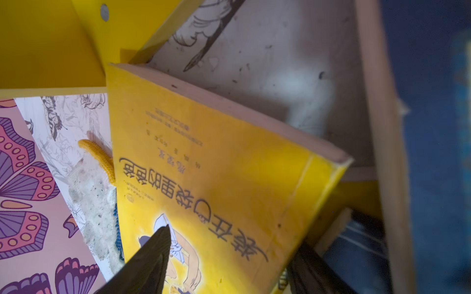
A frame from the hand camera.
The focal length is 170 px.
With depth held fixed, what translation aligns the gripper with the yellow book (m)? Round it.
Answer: left by 0.00; up by 0.04
